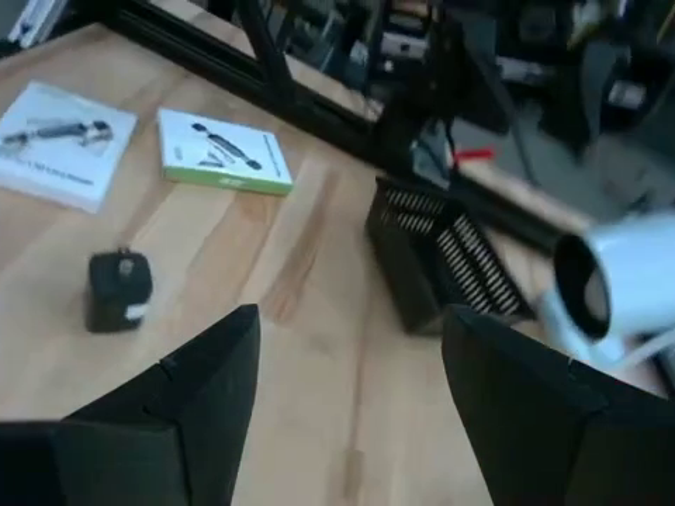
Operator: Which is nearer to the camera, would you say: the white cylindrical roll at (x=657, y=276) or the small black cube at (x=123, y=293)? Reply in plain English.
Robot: The small black cube is nearer the lens.
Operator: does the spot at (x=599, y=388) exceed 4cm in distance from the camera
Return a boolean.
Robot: true
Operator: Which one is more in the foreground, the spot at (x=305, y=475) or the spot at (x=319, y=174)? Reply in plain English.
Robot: The spot at (x=305, y=475), I think.
